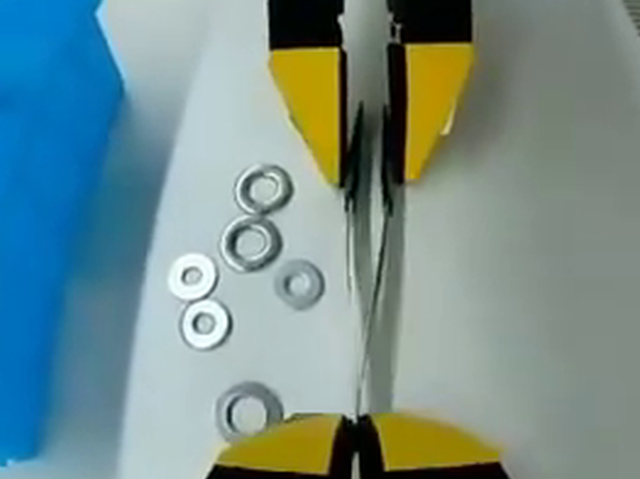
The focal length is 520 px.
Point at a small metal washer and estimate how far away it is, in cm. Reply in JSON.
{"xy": [252, 226], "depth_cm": 16.4}
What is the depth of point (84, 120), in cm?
16.2
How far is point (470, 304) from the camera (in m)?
0.15
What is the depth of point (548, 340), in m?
0.14
